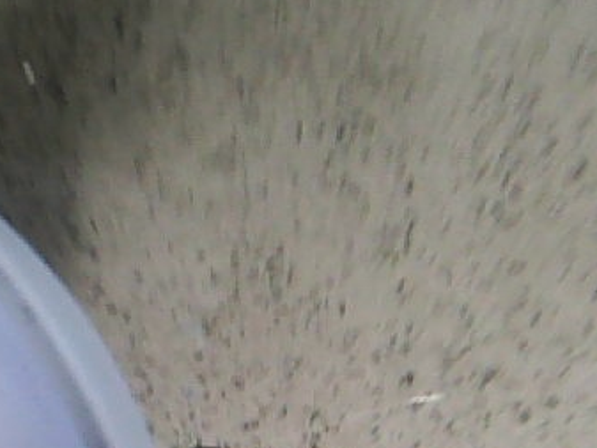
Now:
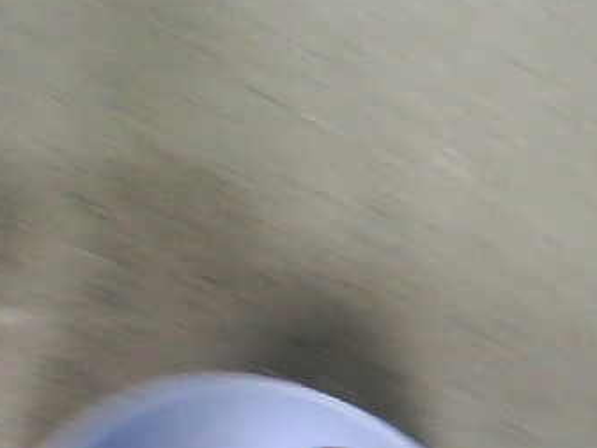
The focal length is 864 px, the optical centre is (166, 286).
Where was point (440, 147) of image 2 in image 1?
out of view
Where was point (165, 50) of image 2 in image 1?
out of view
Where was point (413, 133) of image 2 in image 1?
out of view
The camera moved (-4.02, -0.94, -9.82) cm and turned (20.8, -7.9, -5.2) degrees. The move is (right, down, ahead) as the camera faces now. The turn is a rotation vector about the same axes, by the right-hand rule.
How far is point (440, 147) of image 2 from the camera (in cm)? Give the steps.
In image 1: out of view, so can't triangulate
Depth ≈ 33.1 cm
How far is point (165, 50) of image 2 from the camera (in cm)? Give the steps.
In image 1: out of view, so can't triangulate
Depth ≈ 37.1 cm
